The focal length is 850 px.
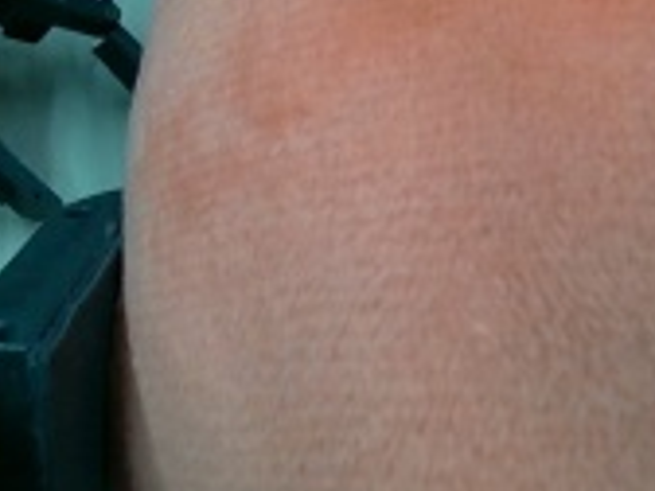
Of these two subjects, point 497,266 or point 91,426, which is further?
point 91,426

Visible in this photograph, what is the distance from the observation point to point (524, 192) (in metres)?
0.057

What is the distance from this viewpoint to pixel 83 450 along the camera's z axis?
7.7 centimetres

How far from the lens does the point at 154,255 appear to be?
0.070 metres

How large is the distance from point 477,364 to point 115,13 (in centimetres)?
37.1

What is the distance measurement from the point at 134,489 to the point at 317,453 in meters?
0.023

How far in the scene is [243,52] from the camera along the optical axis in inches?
2.55

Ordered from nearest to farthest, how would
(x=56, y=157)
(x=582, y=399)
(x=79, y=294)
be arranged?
(x=582, y=399) → (x=79, y=294) → (x=56, y=157)

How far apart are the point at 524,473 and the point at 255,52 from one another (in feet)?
0.117

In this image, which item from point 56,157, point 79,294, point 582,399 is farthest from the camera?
point 56,157

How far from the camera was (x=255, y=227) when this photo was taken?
62 millimetres

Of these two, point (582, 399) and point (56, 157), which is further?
point (56, 157)

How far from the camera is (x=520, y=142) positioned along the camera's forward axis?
0.058 m

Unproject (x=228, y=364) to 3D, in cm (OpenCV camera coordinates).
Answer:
(-0.7, 0.9, 6.3)

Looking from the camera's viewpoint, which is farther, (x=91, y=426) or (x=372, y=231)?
(x=91, y=426)

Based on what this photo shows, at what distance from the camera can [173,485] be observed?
0.223ft

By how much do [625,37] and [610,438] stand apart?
2.8 centimetres

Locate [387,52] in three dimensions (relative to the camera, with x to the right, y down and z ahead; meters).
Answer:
(0.004, -0.014, 0.060)

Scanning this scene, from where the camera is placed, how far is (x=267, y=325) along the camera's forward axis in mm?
61

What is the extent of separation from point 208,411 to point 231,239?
0.013 m

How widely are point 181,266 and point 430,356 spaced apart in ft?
0.072

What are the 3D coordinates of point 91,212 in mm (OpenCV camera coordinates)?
(-26, -4, 94)

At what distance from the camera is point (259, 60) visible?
64 millimetres
